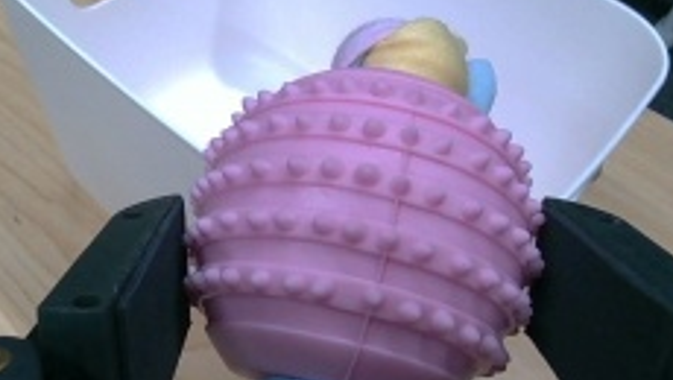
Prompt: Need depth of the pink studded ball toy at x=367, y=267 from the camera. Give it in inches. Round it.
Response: 3in

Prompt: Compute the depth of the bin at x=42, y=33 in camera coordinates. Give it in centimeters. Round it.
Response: 24cm

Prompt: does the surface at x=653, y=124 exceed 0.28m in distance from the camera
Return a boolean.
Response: true

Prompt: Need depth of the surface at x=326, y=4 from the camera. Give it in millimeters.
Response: 389mm

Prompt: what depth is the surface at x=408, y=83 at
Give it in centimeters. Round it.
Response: 8cm

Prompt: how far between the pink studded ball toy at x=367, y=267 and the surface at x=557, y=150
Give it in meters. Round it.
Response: 0.27m

